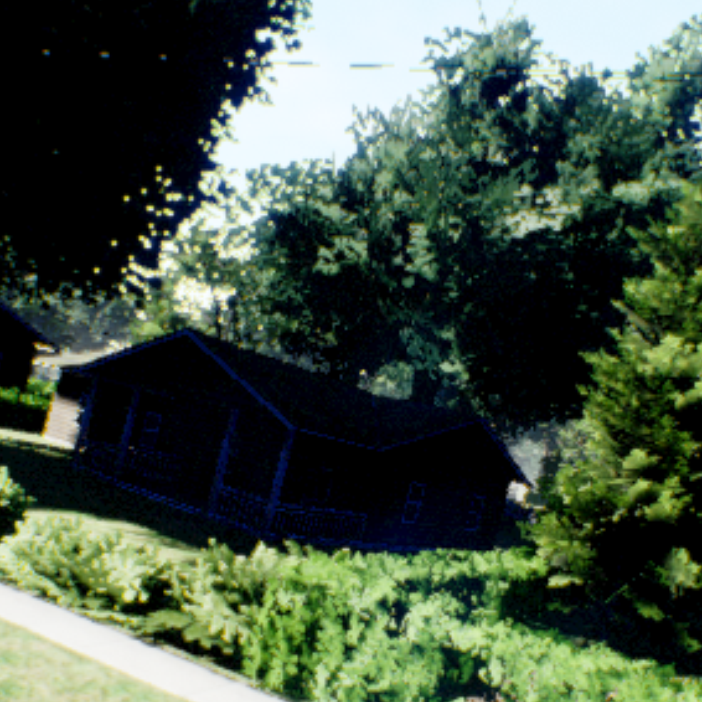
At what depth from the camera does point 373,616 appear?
9.37 meters

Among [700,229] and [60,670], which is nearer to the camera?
[60,670]

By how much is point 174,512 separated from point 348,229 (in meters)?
19.0

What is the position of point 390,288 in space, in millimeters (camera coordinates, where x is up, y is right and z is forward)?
(2843, 2133, 40163)

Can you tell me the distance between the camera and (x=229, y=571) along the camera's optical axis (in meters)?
11.5

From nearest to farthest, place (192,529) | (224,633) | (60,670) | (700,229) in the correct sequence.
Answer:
(60,670), (224,633), (700,229), (192,529)

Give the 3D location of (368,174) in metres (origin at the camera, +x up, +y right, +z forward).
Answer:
(8.53, 1.07, 41.47)

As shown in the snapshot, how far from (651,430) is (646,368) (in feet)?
4.99

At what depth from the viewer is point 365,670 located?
8.98m

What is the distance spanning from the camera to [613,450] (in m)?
19.7

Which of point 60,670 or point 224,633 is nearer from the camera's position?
point 60,670

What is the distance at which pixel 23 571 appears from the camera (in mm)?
12447

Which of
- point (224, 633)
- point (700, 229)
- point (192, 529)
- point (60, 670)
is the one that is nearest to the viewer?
point (60, 670)

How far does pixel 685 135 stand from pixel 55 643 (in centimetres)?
3786

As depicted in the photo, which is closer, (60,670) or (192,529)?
(60,670)

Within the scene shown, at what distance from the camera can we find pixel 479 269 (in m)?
34.4

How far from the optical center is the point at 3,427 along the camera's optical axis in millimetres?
40681

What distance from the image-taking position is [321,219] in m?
40.5

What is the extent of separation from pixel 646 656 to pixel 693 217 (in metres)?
11.1

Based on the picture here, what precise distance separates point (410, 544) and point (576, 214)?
16.3 meters

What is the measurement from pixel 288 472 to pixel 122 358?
23.8ft

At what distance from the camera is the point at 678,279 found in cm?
1896

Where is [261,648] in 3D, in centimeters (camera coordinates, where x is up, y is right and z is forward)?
(-407, -119, 1045)
